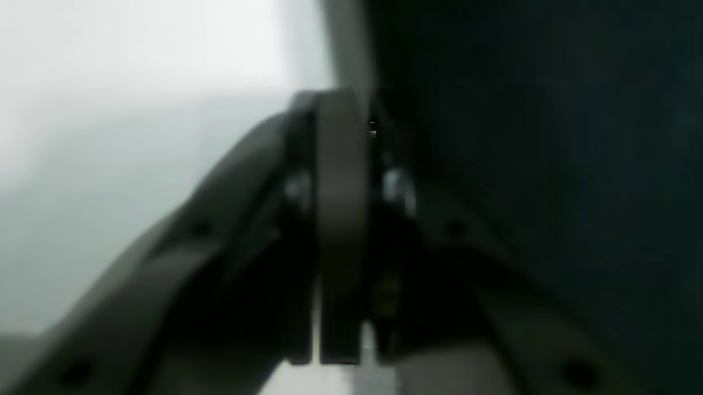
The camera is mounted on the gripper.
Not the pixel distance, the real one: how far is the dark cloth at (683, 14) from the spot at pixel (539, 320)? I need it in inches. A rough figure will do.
4 in

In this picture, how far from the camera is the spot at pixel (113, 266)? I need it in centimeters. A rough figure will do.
11 cm

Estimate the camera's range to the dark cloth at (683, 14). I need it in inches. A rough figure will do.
6 in

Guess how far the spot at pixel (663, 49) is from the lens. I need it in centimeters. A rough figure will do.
14 cm

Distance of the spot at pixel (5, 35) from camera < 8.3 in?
yep

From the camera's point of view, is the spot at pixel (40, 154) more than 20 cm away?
nope

